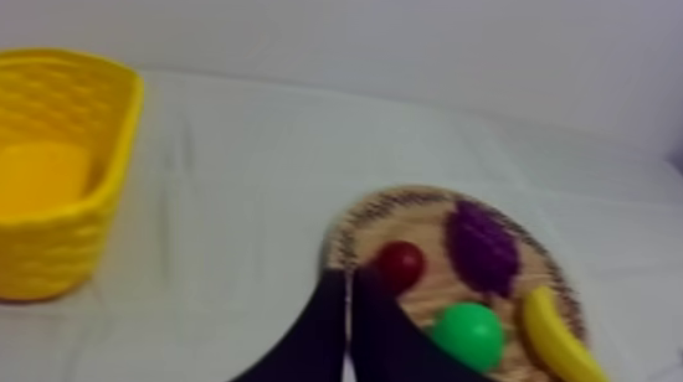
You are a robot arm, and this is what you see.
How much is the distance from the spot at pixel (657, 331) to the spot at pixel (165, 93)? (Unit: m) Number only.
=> 0.754
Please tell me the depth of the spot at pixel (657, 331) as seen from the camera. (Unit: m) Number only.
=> 0.549
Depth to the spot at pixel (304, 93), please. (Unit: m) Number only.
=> 0.707
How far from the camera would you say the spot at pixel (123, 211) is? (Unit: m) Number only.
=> 0.438
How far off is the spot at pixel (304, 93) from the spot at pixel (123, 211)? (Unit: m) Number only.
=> 0.354
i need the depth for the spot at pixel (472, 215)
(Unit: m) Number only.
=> 0.545
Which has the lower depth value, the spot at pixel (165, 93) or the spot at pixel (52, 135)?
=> spot at pixel (52, 135)
